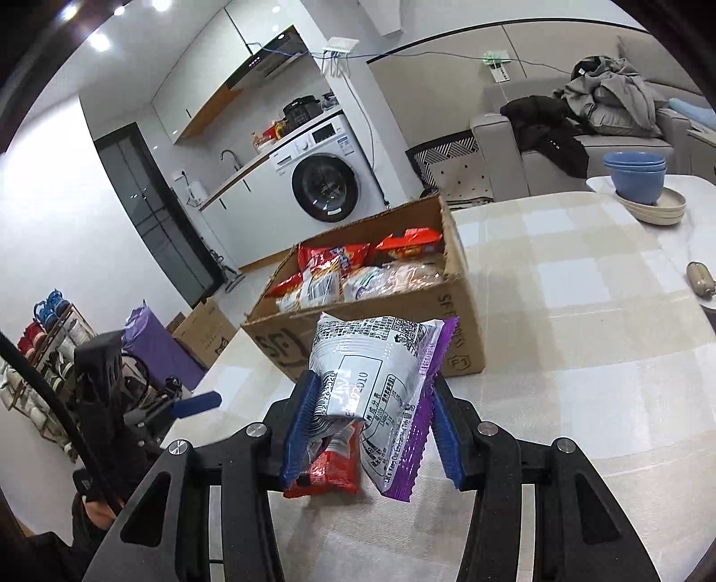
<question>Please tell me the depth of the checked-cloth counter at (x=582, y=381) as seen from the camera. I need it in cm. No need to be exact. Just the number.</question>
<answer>18</answer>
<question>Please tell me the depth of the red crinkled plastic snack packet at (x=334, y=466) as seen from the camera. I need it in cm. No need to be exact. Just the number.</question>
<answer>19</answer>
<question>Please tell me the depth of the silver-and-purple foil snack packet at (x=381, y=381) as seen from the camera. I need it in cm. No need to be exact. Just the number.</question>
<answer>10</answer>
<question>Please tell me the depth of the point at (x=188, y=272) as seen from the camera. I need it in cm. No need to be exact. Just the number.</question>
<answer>252</answer>
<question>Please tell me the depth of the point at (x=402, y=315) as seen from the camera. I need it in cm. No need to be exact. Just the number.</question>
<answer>21</answer>
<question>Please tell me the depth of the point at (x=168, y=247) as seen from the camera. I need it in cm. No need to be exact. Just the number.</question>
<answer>229</answer>
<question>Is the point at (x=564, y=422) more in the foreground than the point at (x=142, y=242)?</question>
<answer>Yep</answer>
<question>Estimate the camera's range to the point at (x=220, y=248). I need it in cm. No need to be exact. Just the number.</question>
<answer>276</answer>
